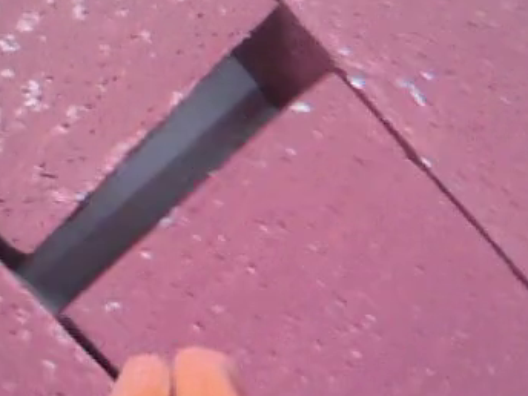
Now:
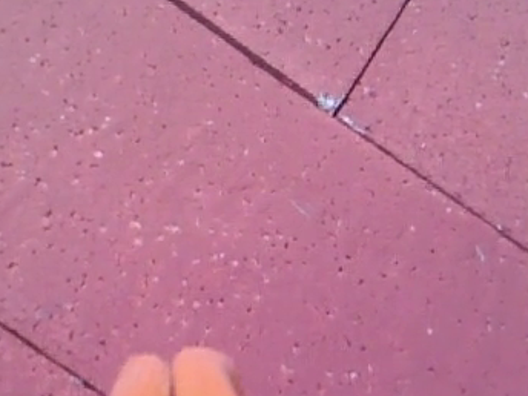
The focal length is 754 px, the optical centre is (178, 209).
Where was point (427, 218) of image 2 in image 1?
out of view
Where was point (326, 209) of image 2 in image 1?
out of view
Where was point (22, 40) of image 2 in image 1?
[309, 226]
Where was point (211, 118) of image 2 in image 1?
[465, 332]
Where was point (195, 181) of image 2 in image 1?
out of view
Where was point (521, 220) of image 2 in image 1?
out of view
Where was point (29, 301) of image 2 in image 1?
out of view
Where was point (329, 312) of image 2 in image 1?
out of view
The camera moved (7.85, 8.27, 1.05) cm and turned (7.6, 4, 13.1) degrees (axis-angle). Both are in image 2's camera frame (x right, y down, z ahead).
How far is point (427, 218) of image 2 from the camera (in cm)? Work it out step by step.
Same point in image 1: out of view, so can't triangulate
Estimated depth ≈ 25.0 cm
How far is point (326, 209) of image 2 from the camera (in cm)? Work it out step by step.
Same point in image 1: out of view, so can't triangulate
Estimated depth ≈ 24.2 cm
